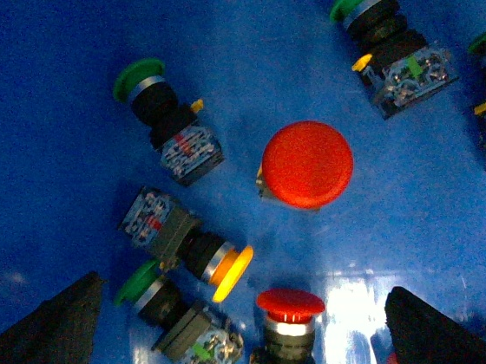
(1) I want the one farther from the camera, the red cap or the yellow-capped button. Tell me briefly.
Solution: Farther: the yellow-capped button
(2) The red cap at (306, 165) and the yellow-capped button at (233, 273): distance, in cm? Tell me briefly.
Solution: Around 7.3 cm.
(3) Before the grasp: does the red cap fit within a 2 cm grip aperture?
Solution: No.
